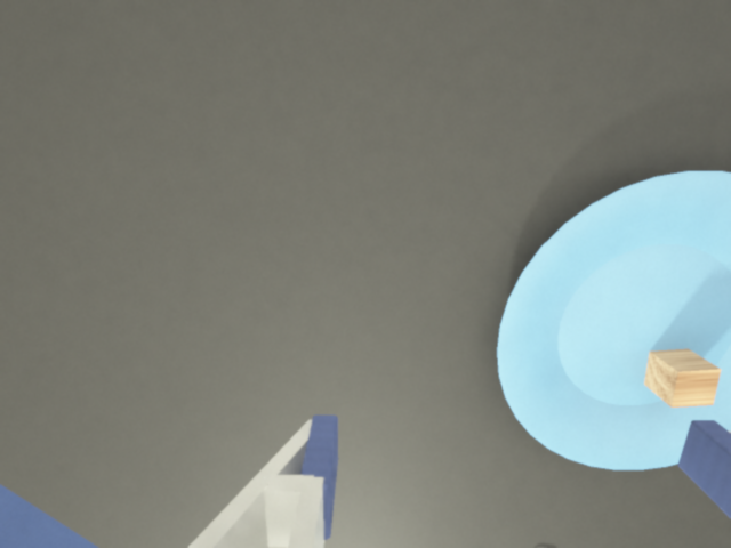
closer to camera: pixel (263, 428) or pixel (597, 210)?
Answer:
Pixel (597, 210) is nearer the lens.
Estimate depth: the plate at (618, 314).
Answer:
Looks like 0.247m.
Report the depth value at the cube at (682, 378).
Answer:
0.232m.
What's the distance between the plate at (618, 314) and the cube at (682, 378)?
Answer:
approx 0.049m
If you stretched a string from pixel (143, 347) straight to pixel (234, 37), how long would it be?
Answer:
They're about 0.198m apart.
Please report the distance between the lens and pixel (209, 251).
Answer:
Estimated at 0.239m.
Looking at this photo, what's the depth of pixel (414, 34)?
Answer:
Roughly 0.204m from the viewpoint.
